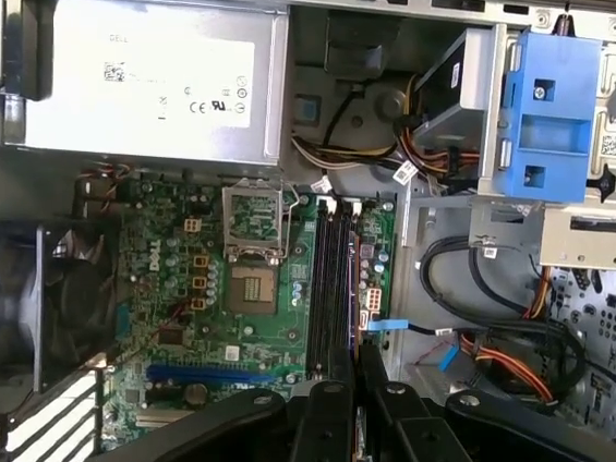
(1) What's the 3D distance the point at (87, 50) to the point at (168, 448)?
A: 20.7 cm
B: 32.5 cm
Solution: A
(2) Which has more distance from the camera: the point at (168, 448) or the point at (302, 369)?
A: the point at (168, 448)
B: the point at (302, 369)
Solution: B
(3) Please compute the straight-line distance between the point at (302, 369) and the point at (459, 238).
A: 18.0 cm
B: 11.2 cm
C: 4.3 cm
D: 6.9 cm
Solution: A
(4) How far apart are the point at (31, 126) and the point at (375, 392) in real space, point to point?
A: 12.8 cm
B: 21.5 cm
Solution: B
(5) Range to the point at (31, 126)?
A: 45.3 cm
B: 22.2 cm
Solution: B
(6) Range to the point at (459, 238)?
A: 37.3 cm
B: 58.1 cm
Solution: A
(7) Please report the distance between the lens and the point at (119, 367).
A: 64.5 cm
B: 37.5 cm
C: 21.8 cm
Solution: B
